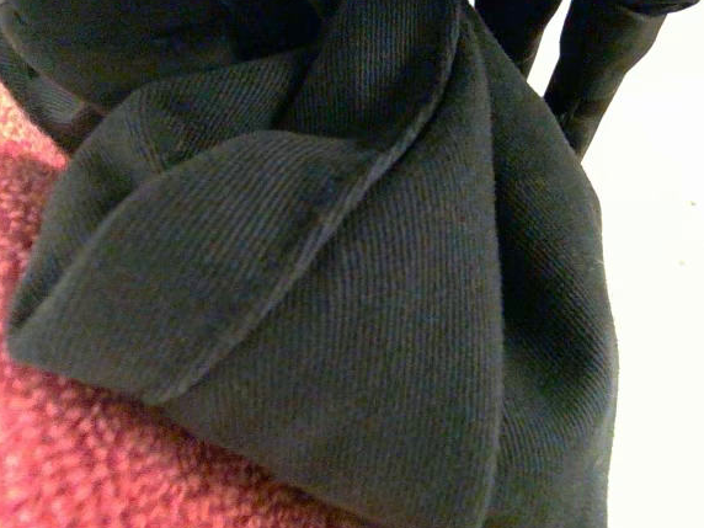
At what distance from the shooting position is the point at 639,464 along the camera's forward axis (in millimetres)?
437

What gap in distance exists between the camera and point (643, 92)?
566mm

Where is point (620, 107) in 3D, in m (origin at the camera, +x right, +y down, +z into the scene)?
(0.319, -0.186, 0.562)

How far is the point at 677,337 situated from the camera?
18.52 inches

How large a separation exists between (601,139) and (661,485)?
364 millimetres

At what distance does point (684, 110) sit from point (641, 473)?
41.1cm

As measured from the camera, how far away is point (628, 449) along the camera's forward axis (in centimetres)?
44.1

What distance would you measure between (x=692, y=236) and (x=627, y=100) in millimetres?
181

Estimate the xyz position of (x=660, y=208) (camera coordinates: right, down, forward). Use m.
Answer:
(0.336, -0.060, 0.516)

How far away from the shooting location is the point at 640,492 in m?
0.429

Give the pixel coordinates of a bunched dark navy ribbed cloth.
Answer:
(342, 309)

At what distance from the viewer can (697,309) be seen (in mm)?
478

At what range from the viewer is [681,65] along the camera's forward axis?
1.882 feet

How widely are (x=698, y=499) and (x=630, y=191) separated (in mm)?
307

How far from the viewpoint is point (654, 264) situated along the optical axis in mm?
497
